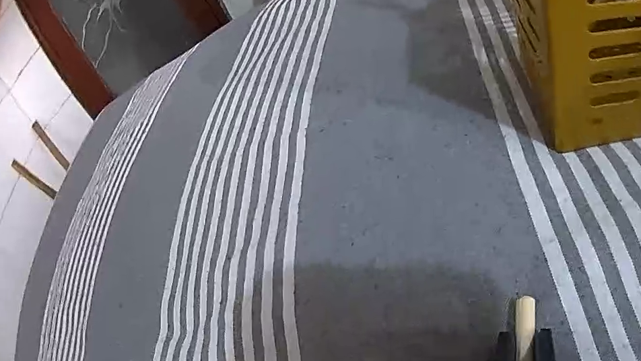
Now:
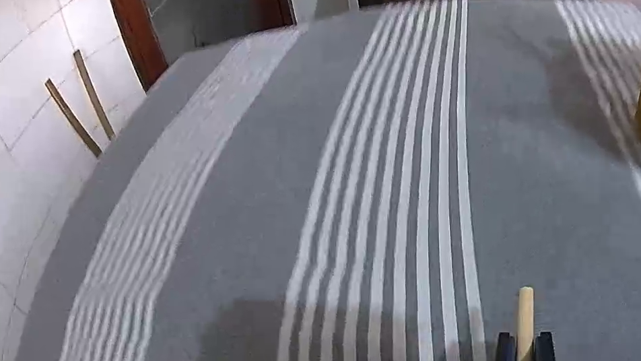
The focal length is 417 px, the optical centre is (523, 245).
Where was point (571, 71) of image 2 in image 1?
[442, 20]
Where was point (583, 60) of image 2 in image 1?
[461, 2]
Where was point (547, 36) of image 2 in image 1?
out of view
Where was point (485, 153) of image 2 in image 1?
[322, 155]
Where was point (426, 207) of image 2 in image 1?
[257, 244]
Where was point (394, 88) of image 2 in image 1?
[250, 98]
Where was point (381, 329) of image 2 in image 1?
out of view
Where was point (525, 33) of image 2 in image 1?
out of view
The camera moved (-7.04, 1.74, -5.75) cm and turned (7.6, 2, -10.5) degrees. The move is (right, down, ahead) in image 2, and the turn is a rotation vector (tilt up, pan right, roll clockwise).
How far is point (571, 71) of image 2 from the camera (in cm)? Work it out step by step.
Match in image 1: (442, 20)
Lens distortion: too large to triangulate
Depth ≈ 29.7 cm
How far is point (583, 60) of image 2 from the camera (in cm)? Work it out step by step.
Match in image 1: (461, 2)
Lens distortion: too large to triangulate
Depth ≈ 31.0 cm
